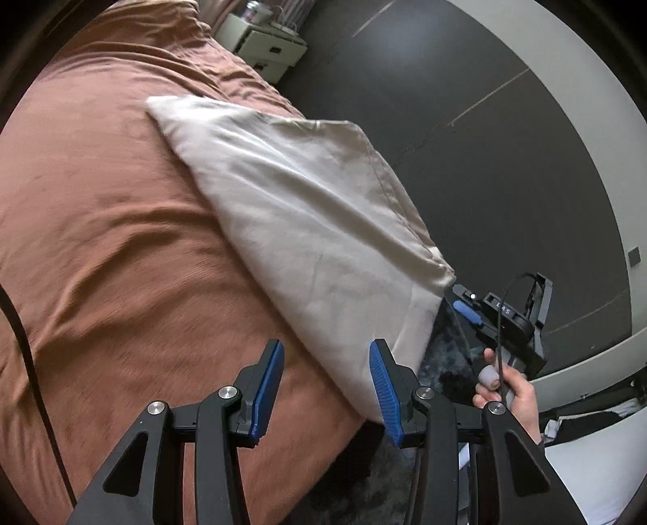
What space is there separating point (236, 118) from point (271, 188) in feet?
0.391

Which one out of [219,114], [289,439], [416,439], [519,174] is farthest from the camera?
[519,174]

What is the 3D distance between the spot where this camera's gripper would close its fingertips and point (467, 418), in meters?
0.082

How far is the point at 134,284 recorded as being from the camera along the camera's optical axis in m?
0.140

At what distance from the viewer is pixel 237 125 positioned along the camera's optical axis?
0.231 meters

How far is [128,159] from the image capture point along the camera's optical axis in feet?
0.527

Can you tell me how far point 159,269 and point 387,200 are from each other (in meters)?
0.314

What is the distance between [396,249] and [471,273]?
100.1 cm

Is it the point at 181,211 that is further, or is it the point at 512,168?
the point at 512,168

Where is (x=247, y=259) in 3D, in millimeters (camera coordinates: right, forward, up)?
(-61, 192, 17)

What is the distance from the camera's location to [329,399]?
212 mm

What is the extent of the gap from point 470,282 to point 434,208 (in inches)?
16.48

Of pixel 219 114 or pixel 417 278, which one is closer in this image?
pixel 219 114

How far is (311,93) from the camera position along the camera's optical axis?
3.549 feet

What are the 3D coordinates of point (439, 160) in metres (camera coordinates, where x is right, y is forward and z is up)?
(0.512, 0.930, 0.538)

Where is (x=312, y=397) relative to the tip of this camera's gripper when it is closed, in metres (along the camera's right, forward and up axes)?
(-0.010, 0.071, -0.067)

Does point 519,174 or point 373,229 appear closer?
point 373,229

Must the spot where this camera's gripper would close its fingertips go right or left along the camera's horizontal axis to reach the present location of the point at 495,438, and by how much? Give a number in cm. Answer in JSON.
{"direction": "right", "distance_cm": 5.3}

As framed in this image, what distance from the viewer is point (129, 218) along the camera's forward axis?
0.151 m

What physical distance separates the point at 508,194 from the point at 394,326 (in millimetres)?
1012

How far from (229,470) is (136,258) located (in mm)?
168

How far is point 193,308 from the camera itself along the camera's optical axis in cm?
16.7

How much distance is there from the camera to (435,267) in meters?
0.358

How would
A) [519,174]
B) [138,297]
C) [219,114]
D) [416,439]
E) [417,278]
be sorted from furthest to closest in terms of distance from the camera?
[519,174], [417,278], [219,114], [138,297], [416,439]

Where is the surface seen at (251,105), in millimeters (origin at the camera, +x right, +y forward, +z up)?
(-116, 311, 278)

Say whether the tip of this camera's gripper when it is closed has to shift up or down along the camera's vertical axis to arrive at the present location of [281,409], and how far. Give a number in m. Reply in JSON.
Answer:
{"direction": "down", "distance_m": 0.068}

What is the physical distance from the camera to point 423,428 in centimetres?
6.5
